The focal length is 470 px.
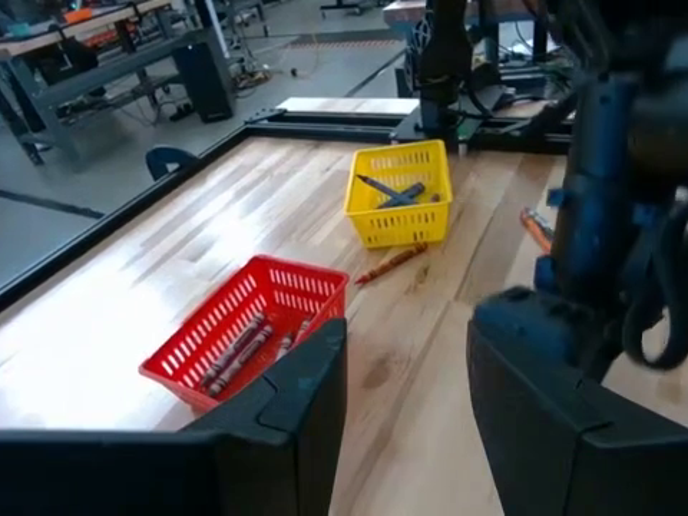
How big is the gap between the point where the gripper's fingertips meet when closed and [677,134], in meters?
0.144

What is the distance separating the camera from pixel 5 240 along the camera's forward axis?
2.784 metres

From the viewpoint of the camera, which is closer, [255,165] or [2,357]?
[2,357]

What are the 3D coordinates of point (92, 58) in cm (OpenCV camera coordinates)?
(-180.4, -143.8, 342.7)

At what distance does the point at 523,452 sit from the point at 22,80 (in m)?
3.879

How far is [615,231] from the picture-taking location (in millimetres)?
228

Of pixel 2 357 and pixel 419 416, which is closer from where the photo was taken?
pixel 419 416

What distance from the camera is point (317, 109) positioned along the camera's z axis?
899 mm

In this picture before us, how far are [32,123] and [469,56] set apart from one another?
12.936ft

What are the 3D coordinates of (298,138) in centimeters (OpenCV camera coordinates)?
(-7.8, -21.1, 82.6)

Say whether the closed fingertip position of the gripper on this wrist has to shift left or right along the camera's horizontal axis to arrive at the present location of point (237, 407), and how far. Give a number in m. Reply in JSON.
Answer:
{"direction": "left", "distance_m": 0.031}

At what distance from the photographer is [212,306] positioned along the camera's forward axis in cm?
42.2

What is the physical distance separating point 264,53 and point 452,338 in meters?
5.315

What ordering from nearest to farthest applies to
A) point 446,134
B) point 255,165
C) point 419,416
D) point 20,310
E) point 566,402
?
point 566,402 < point 419,416 < point 20,310 < point 446,134 < point 255,165

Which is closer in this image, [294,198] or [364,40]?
[294,198]

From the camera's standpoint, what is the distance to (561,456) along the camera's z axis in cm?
6.2

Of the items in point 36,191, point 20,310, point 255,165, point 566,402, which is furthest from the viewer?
point 36,191

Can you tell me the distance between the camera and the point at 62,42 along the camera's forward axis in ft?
10.477

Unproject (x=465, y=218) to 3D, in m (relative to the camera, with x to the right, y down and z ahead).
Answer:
(0.142, -0.046, 0.537)

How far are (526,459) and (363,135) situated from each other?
720 millimetres

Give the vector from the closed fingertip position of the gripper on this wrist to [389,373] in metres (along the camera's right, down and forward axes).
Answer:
(0.022, 0.076, 0.275)

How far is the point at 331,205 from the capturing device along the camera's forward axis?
62.0 cm

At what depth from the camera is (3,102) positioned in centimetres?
349.8

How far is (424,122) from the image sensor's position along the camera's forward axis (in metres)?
0.680

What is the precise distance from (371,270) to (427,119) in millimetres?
300

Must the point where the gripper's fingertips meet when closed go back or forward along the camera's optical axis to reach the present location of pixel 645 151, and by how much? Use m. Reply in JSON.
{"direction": "forward", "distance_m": 0.087}

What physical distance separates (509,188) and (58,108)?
3859 mm
